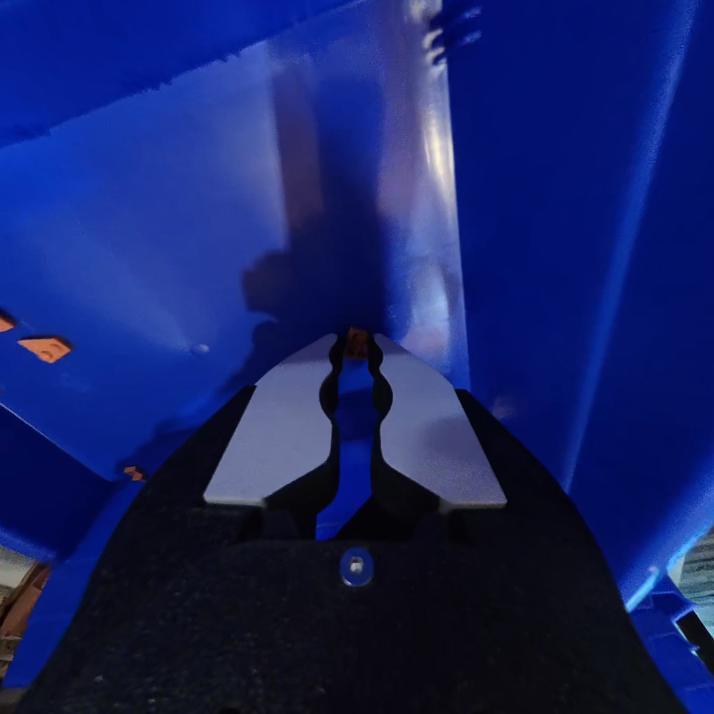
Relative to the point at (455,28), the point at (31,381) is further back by 8.3 centimeters.
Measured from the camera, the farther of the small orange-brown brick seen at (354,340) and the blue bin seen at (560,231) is the small orange-brown brick.
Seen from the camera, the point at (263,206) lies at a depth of 11.3 centimeters.
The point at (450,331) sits 14.7 centimeters from the camera.
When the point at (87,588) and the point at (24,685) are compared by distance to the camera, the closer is the point at (87,588).
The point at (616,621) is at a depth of 4.8 centimeters.
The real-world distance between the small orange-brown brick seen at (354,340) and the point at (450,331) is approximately 4.7 centimeters.
